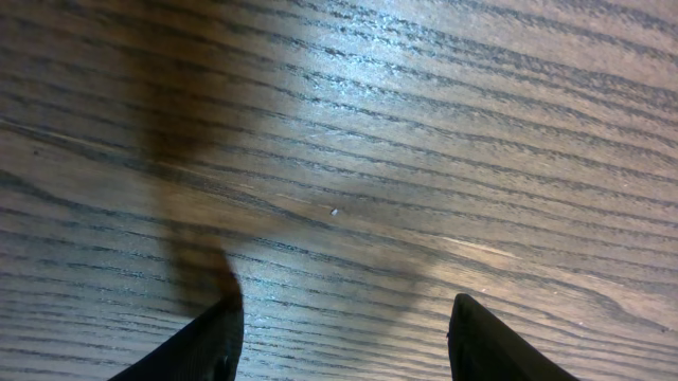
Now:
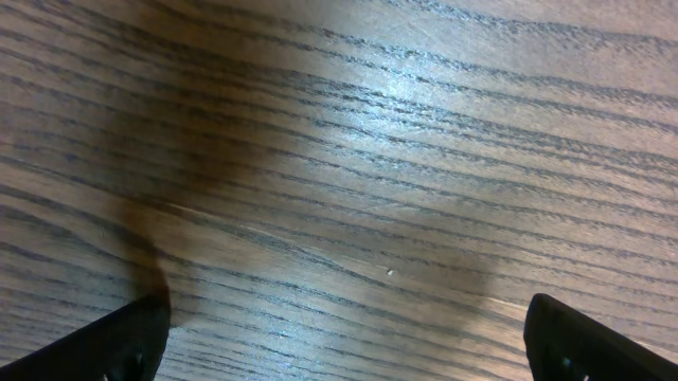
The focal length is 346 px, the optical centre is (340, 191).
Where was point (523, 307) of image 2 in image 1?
[481, 246]
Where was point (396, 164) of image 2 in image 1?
[336, 83]
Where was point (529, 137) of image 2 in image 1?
[486, 52]
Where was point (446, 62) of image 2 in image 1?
out of view
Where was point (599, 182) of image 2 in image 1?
[558, 108]
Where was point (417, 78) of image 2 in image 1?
out of view
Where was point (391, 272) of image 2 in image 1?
[335, 212]
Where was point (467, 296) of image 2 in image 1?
[421, 236]
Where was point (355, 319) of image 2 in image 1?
[297, 266]
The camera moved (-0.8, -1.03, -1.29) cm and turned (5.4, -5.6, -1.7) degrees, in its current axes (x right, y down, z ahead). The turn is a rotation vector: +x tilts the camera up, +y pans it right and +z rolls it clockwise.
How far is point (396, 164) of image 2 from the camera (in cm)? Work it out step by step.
In image 1: (336, 83)
Lens distortion: small
With the camera's turn undone = (336, 83) rotated by (-5.4, 5.6, 1.7) degrees = (372, 118)
Disparity in y = 118 − 164 = -46 px
Pixels from centre = 118 − 191 = -73 px
Depth = (focal length × move down − pixels from centre × move ahead) / disparity = (346 × (-1.03) − (-73) × (-1.29)) / (-46) = (-356.38 − 94.17) / (-46) = -450.55 / (-46) = 9.8 cm
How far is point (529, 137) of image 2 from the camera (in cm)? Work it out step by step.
In image 1: (486, 52)
Lens distortion: small
With the camera's turn undone = (486, 52) rotated by (-5.4, 5.6, 1.7) degrees = (526, 88)
Disparity in y = 88 − 137 = -49 px
Pixels from centre = 88 − 191 = -103 px
Depth = (focal length × move down − pixels from centre × move ahead) / disparity = (346 × (-1.03) − (-103) × (-1.29)) / (-49) = (-356.38 − 132.87) / (-49) = -489.25 / (-49) = 10.0 cm
